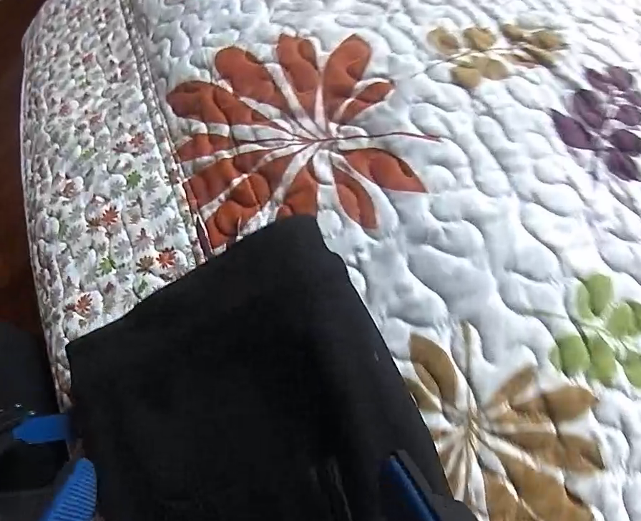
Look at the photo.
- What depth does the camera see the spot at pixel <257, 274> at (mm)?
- about 193mm
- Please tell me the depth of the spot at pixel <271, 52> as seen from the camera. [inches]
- about 11.2in
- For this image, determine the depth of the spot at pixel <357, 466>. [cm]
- about 16.9cm
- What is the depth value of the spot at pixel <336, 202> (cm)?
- about 24.3cm
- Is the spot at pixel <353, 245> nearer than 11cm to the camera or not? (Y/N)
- N
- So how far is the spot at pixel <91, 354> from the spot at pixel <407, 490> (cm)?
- about 18.8cm
